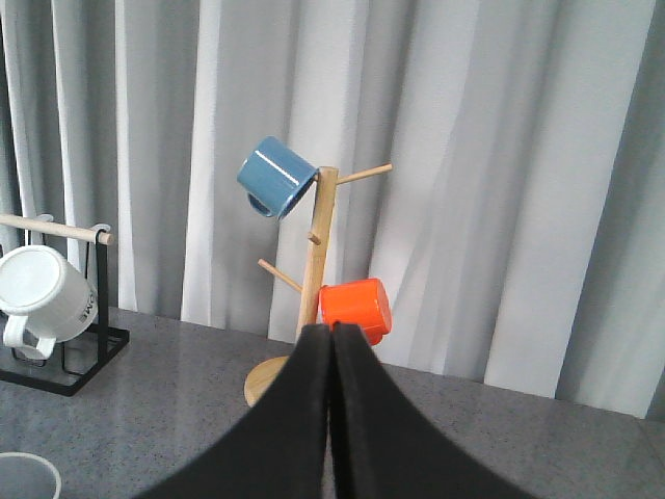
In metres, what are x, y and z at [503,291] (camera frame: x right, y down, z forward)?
(0.230, 0.071, 0.678)

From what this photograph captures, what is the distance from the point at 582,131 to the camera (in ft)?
1.914

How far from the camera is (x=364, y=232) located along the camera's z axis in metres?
0.706

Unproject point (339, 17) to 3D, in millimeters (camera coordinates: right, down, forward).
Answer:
(12, -253, 592)

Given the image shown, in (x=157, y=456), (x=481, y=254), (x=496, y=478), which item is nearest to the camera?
(x=496, y=478)

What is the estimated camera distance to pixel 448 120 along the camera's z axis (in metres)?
0.604

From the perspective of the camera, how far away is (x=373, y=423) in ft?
0.241

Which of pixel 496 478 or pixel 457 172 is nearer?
pixel 496 478

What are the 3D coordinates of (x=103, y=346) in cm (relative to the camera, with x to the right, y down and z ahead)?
(-28.2, 13.7, 64.6)

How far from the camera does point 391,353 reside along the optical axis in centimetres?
72.9

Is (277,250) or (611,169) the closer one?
(611,169)

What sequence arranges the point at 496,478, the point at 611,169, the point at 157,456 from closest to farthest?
the point at 496,478, the point at 157,456, the point at 611,169

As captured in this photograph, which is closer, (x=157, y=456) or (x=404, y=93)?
(x=157, y=456)

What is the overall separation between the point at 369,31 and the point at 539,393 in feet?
1.717

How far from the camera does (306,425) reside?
0.073m

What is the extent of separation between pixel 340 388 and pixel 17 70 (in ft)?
2.510

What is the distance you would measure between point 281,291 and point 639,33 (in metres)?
0.533

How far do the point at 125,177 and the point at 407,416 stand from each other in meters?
0.705

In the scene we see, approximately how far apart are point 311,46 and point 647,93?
0.387 m

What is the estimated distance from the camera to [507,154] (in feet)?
2.081

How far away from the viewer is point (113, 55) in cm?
67.3

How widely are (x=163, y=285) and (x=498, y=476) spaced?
30.71 inches

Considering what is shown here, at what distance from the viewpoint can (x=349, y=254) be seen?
2.344 ft
